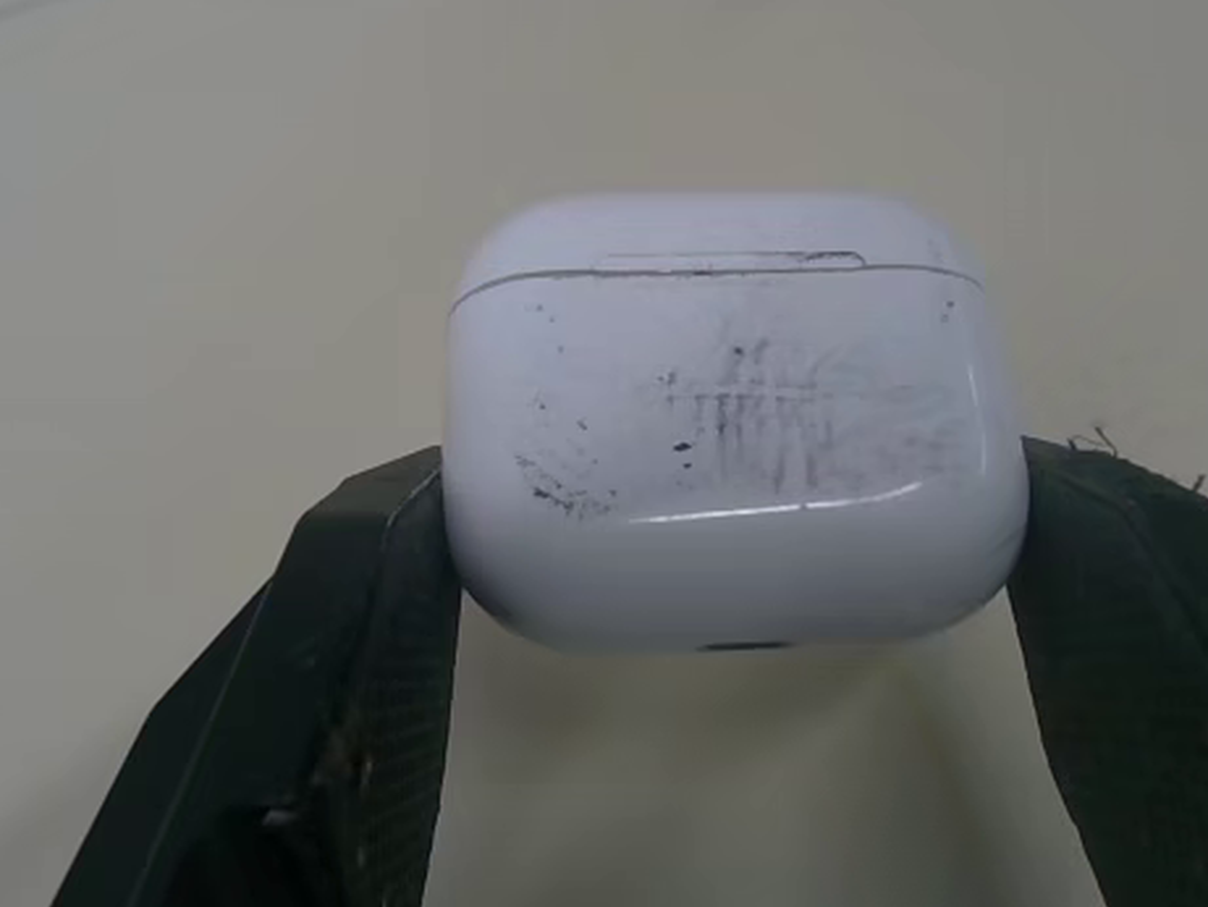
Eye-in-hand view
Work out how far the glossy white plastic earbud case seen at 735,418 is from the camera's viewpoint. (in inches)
Estimated at 3.3 inches.

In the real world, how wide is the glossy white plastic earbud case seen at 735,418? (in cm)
I'd estimate 4.7 centimetres.

